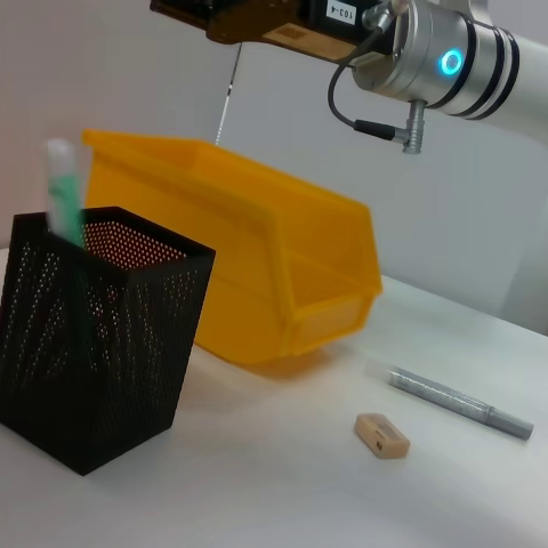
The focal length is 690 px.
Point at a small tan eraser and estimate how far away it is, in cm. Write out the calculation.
Location: (376, 430)
Edge pixels: (359, 415), (401, 457)
Size in the image = √((401 - 359)² + (457 - 415)²) = 59 px
Real size ≈ 3.7 cm
Distance from the camera = focal length × real size / size in the image = 690 × 3.7 / 59 = 43.3 cm
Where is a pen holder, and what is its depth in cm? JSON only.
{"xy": [96, 328], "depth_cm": 32.0}
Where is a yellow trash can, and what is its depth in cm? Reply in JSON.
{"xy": [226, 193], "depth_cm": 46.6}
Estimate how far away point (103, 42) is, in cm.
62.7
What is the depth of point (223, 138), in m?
0.91
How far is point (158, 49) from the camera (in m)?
0.71
